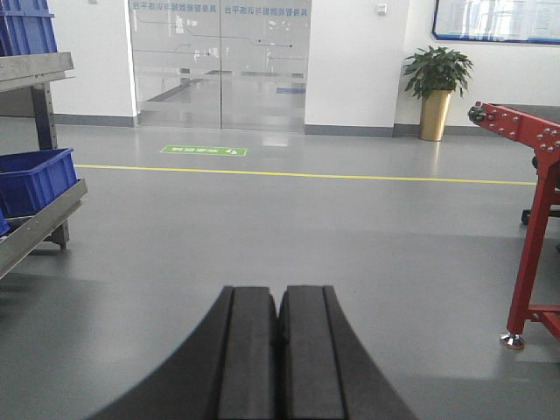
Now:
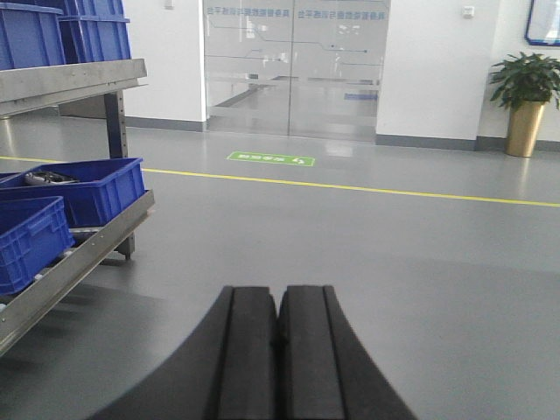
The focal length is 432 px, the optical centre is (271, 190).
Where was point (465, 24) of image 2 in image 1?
[379, 20]
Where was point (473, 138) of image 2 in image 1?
[391, 126]
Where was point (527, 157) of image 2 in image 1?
[437, 140]
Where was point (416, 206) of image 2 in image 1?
[339, 188]
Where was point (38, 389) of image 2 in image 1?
out of view
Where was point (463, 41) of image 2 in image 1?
[378, 36]
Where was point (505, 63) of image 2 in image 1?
[415, 56]
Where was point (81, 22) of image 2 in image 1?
[7, 17]
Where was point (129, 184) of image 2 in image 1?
[60, 173]
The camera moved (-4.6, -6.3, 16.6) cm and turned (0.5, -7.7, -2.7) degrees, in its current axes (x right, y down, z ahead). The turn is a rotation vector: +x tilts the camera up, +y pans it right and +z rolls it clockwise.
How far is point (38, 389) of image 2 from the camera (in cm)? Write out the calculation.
In image 1: out of view, so can't triangulate
Depth ≈ 129.4 cm
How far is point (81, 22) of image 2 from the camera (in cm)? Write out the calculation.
In image 1: (7, 17)
Lens distortion: small
Corrected for the turn = (7, 17) rotated by (-0.5, 7.7, 2.7) degrees = (89, 23)
Disparity in x = 89 − 81 = 8 px, too small to triangulate
Depth ≈ 138.9 cm
